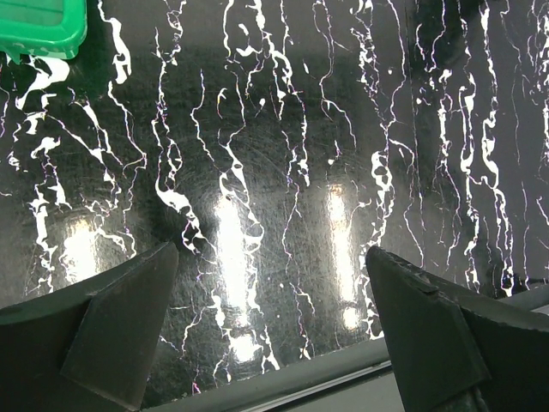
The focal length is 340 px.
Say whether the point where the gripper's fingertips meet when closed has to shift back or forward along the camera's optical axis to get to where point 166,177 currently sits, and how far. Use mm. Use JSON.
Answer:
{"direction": "forward", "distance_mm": 137}

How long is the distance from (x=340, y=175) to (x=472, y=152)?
0.625ft

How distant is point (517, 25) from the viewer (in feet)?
1.425

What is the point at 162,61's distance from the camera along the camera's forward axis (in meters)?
0.283

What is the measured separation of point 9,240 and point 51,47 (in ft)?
0.473

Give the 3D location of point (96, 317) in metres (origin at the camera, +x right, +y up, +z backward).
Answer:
(-0.045, -0.027, -0.082)

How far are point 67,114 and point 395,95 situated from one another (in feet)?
1.044

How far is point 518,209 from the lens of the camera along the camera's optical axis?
0.441m

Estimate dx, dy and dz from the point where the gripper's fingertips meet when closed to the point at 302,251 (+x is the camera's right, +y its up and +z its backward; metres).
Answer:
(0.028, -0.023, -0.183)

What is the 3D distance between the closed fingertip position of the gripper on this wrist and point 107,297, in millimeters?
75

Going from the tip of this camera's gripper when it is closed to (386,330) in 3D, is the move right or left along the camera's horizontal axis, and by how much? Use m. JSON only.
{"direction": "right", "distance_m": 0.044}

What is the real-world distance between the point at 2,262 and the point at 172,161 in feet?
0.480

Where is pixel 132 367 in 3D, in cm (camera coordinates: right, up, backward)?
(-4.5, -5.0, -10.4)

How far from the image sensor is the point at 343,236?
0.348 m

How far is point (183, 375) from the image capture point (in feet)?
0.964

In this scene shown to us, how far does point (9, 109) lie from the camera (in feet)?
0.806

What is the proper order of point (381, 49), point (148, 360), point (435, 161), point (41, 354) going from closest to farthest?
point (41, 354)
point (148, 360)
point (381, 49)
point (435, 161)

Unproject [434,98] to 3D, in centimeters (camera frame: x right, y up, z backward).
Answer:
(18.5, 12.9, -38.7)

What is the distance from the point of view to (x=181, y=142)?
290mm

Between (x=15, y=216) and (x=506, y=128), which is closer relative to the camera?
(x=15, y=216)

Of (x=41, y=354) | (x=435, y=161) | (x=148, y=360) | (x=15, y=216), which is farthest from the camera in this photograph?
(x=435, y=161)

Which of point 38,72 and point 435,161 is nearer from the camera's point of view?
point 38,72

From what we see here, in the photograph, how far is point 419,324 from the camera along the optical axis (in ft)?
0.320

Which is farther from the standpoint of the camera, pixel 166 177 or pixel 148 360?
pixel 166 177

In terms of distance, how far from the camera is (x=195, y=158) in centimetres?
29.4

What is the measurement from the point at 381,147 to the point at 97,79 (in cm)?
27.8

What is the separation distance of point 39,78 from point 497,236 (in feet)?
1.701
